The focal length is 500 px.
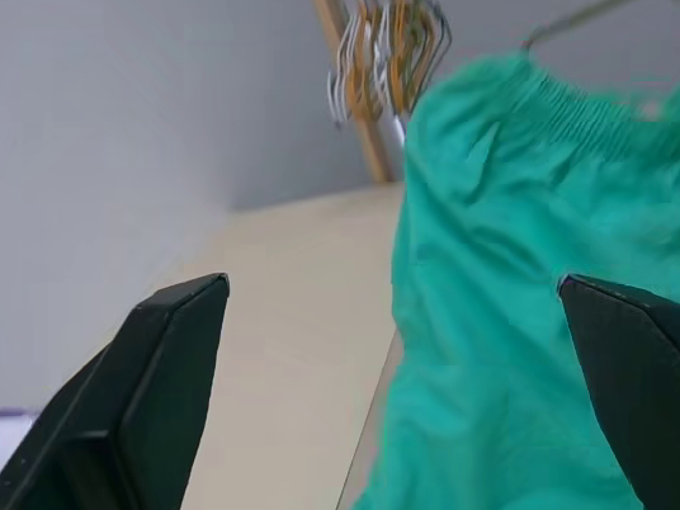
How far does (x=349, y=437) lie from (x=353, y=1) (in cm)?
54.7

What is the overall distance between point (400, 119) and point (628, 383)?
54.5 cm

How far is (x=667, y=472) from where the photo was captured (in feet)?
0.236

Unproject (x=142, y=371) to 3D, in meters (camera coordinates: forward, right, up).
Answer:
(0.066, -0.026, -0.016)

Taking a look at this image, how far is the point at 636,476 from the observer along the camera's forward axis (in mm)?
80

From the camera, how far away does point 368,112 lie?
0.591 m

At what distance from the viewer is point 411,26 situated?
2.202 ft

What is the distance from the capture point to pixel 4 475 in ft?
0.188

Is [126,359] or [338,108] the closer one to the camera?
[126,359]

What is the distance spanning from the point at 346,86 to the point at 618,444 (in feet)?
1.850

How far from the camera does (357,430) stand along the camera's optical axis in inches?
14.64

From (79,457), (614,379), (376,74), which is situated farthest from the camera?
(376,74)

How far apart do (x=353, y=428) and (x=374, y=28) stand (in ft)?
1.599

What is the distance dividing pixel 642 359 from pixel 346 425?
32.6cm

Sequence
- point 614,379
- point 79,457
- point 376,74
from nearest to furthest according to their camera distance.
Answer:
point 79,457, point 614,379, point 376,74

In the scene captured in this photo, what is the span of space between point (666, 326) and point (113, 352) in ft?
0.269

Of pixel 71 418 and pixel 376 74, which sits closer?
pixel 71 418

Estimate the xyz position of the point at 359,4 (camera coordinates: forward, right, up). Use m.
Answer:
(0.652, 0.025, 0.328)

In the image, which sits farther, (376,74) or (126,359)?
(376,74)

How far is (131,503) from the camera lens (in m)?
0.065

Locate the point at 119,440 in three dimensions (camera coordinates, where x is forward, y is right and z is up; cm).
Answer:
(6.0, -2.7, -2.3)

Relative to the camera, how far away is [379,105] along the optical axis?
58.5 cm

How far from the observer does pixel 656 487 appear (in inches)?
2.94
